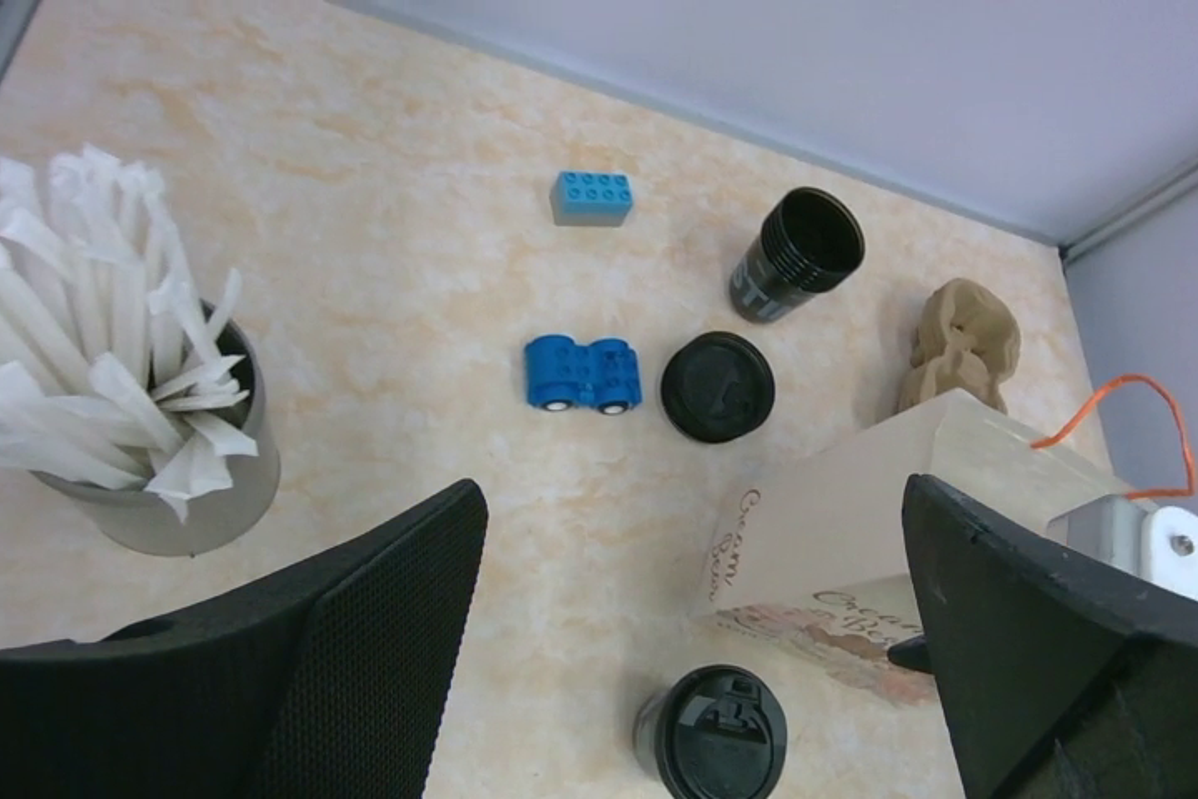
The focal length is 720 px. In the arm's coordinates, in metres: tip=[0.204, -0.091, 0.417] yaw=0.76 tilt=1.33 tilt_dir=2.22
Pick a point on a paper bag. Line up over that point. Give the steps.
Paper bag: at (807, 586)
Going straight down, the gripper lands at: (435, 660)
Gap right in the picture ≈ 0.189 m
Gap up in the picture ≈ 0.037 m
Picture right, in the arm's axes = (cos(yaw), sin(yaw)) = (cos(0.76), sin(0.76)) = (0.725, 0.689)
Picture up, in the arm's axes = (-sin(yaw), cos(yaw)) = (-0.689, 0.725)
Move = gap right × picture right + gap up × picture up = 0.189 × (0.725, 0.689) + 0.037 × (-0.689, 0.725) = (0.112, 0.157) m
Goal = tip + move = (0.204, -0.091) + (0.112, 0.157) = (0.316, 0.066) m
Length of the move = √(0.112² + 0.157²) = 0.193 m
Lined up before moving (within 0.02 m)? 0.193 ≥ 0.02, so no
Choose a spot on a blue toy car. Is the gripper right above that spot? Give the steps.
Blue toy car: at (576, 375)
Going straight down, the gripper lands at: (435, 660)
Gap right in the picture ≈ 0.071 m
Gap up in the picture ≈ 0.213 m
Picture right, in the arm's axes = (cos(yaw), sin(yaw)) = (cos(0.76), sin(0.76)) = (0.725, 0.689)
Picture up, in the arm's axes = (-sin(yaw), cos(yaw)) = (-0.689, 0.725)
Move = gap right × picture right + gap up × picture up = 0.071 × (0.725, 0.689) + 0.213 × (-0.689, 0.725) = (-0.095, 0.203) m
Goal = tip + move = (0.204, -0.091) + (-0.095, 0.203) = (0.109, 0.112) m
Length of the move = √((-0.095)² + 0.203²) = 0.224 m
Lined up (within 0.02 m)? 0.224 ≥ 0.02, so no
